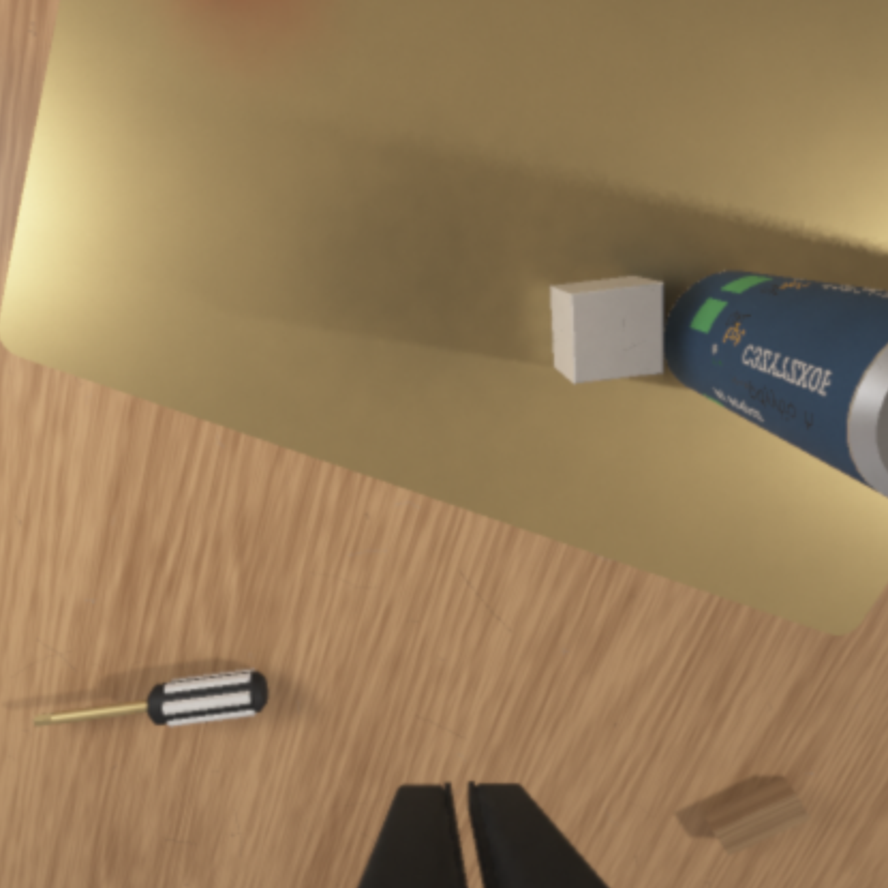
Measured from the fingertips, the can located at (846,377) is 151mm away.
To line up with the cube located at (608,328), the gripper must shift right.
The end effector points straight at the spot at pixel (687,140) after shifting 112mm to the right and 146mm up.
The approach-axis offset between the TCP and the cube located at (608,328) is 177mm.
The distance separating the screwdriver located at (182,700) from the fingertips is 274mm.
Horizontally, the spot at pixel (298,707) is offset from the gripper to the left.
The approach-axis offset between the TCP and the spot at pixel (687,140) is 198mm.
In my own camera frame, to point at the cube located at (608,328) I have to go up.
